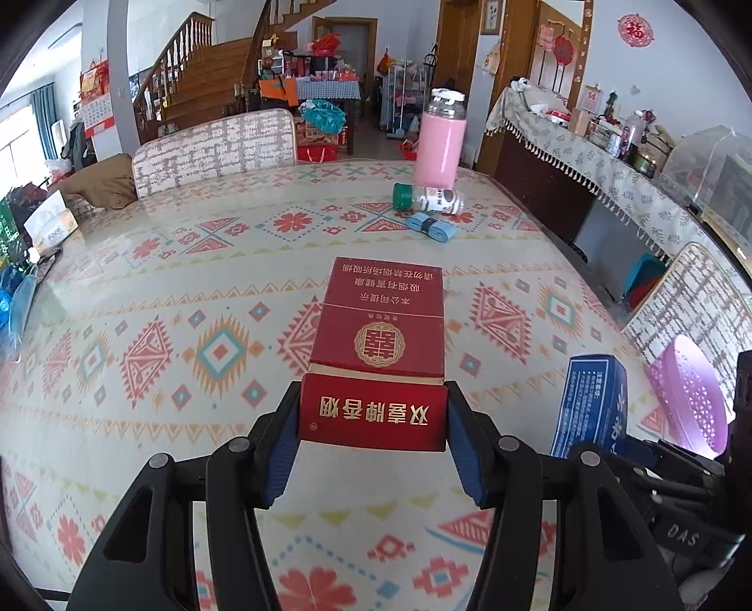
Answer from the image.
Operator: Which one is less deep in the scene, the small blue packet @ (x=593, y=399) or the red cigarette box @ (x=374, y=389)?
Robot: red cigarette box
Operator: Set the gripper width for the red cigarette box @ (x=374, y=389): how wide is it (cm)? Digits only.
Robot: 5.3
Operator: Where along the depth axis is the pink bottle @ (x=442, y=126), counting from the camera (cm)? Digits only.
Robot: 35.1
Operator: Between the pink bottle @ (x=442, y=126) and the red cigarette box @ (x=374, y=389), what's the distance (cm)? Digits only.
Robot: 40.2
